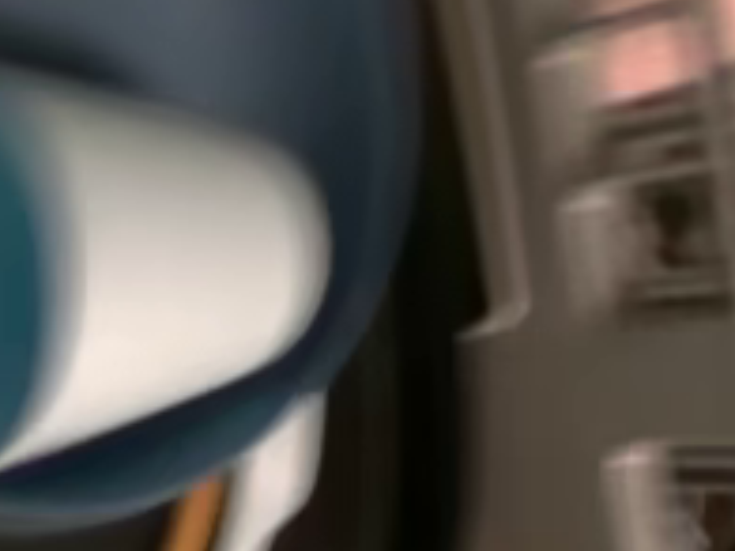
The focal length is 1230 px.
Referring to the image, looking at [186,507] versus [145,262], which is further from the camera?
[186,507]

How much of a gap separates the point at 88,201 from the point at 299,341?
91mm

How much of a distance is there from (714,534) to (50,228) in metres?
0.22

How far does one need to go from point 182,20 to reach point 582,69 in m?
0.11

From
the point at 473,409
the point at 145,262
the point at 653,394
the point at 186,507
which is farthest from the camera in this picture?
the point at 473,409

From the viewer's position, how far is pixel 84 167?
0.664ft

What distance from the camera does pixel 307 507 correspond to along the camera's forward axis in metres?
0.34

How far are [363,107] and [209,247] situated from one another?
9.0cm

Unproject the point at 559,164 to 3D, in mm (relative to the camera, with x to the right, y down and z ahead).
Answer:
(50, -30, 351)

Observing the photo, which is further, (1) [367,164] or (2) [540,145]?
(2) [540,145]

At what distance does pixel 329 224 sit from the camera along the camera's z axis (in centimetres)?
29.9

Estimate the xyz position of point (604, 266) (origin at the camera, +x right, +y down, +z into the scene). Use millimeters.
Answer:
(61, -2, 351)

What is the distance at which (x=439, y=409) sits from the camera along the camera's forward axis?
363 mm

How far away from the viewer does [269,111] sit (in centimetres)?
31.3

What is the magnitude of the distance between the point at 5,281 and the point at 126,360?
26 mm

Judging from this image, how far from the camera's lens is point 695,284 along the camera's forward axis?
338mm

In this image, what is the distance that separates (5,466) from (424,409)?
16.3cm

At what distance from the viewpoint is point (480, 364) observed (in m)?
0.37

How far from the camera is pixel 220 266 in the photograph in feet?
0.77

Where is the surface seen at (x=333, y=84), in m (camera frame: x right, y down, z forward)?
(-0.010, -0.047, 0.310)

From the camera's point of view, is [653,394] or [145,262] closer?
[145,262]

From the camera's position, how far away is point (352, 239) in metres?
0.30

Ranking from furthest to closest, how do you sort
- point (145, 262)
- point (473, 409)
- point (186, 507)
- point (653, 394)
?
point (473, 409) → point (653, 394) → point (186, 507) → point (145, 262)
